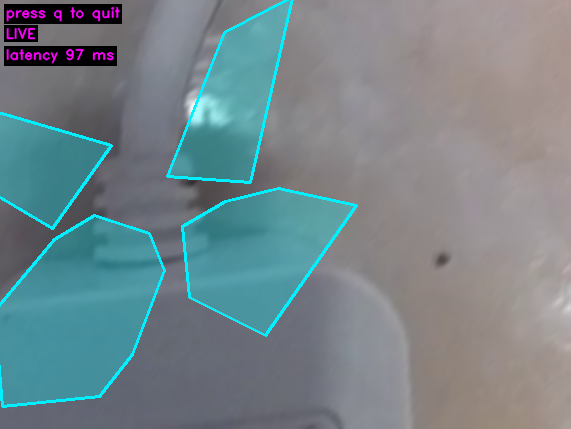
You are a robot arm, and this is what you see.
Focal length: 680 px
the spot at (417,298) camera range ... 9.7 centimeters
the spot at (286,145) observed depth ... 9.3 centimeters
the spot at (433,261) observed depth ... 9.7 centimeters
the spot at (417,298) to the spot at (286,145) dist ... 2.9 centimeters
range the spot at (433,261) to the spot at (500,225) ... 1.2 centimeters
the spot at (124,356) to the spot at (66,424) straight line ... 0.9 centimeters
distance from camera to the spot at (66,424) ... 6.0 centimeters
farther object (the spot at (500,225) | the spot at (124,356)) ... the spot at (500,225)
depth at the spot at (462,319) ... 9.8 centimeters
